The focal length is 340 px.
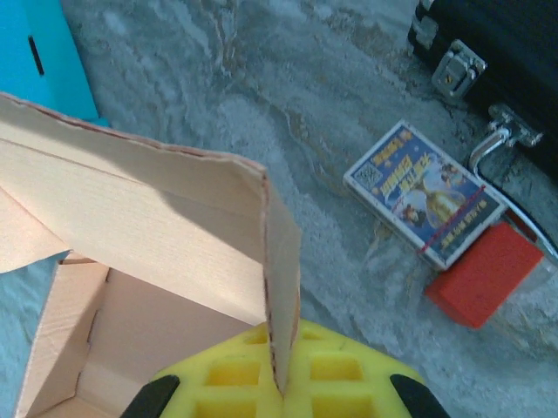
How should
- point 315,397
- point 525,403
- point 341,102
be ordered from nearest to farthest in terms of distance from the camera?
point 315,397
point 525,403
point 341,102

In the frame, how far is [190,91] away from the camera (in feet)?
0.922

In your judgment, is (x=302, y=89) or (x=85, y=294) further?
(x=302, y=89)

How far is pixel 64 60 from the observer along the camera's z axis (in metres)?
0.280

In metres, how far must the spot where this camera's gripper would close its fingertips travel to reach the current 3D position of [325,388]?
0.035

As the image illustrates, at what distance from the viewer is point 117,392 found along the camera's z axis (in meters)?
0.227

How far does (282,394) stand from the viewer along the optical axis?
0.191ft

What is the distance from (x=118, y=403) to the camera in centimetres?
22.6

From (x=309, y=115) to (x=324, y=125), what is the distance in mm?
15

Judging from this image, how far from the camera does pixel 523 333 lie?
0.214 metres

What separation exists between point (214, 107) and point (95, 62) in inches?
4.85

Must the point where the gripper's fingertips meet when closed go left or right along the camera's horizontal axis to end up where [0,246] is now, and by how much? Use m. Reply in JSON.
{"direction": "left", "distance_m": 0.130}

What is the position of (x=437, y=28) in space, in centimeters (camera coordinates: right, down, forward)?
(10.1, -11.7, 21.7)

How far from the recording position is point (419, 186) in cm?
22.4

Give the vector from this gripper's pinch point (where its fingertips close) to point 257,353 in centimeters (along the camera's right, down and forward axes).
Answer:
(-0.6, -0.4, -2.0)

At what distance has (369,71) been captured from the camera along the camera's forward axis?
26.7cm

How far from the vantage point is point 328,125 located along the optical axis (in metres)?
0.261

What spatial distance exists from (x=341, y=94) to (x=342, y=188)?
0.251ft

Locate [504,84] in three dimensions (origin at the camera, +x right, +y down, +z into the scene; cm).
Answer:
(13.5, -7.6, 20.3)

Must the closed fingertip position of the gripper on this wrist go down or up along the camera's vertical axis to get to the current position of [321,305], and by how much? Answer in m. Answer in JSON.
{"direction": "down", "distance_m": 0.030}

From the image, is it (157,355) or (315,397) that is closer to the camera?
(315,397)

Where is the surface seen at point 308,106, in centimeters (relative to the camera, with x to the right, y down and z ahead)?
(2.2, -8.0, 26.6)

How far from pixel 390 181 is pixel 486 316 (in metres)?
0.097

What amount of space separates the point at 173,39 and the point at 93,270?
20.4 cm

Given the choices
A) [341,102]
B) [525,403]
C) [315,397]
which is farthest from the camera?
[341,102]

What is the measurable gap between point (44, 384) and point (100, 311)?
0.050 meters
